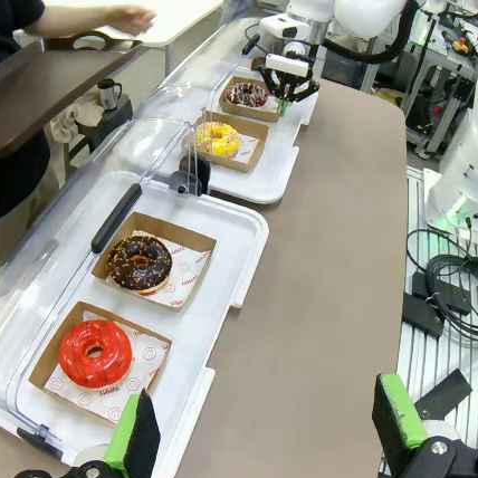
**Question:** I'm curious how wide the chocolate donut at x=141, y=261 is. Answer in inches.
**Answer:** ~3.6 in

